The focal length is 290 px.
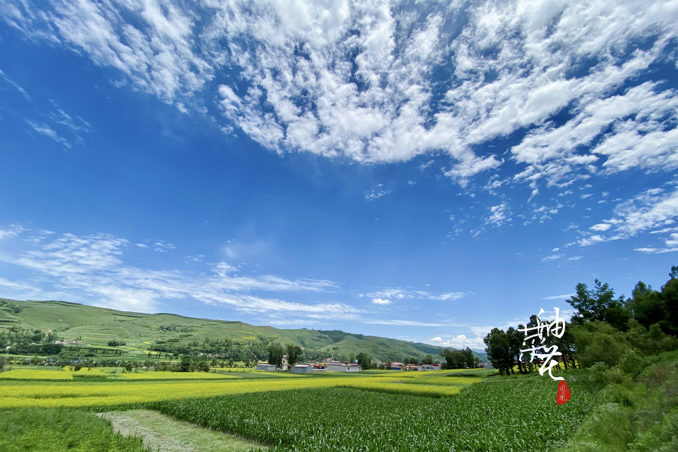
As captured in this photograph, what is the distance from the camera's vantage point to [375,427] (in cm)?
1923

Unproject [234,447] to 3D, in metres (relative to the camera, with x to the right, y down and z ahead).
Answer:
(-7.01, 14.87, 19.19)

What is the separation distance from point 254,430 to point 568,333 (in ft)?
273

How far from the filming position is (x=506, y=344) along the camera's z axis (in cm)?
7506

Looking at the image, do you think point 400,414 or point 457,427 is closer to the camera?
point 457,427

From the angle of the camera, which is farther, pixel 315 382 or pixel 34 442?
pixel 315 382

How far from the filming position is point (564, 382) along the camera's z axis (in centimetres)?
1283

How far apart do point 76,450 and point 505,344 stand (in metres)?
86.0

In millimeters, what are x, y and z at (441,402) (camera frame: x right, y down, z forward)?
(10803, 18555, 30047)

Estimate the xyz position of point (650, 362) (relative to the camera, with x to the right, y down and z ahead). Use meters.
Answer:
(33.17, 14.50, 30.36)

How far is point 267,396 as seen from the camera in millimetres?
35969

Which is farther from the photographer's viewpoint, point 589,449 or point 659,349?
point 659,349

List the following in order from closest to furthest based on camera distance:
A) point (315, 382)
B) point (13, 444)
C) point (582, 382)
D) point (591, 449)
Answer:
point (591, 449) → point (13, 444) → point (582, 382) → point (315, 382)

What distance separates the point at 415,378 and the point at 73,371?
7815 centimetres

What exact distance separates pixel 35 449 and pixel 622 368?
4907 cm

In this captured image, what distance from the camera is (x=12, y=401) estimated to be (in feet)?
85.1

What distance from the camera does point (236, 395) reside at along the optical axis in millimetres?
36469

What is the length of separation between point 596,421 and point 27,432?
103 feet

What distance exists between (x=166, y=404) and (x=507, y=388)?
41052mm

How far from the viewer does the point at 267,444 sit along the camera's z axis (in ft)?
66.0

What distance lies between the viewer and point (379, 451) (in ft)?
47.0

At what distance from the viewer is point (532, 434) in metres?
15.0

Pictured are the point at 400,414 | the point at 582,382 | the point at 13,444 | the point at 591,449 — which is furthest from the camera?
the point at 582,382
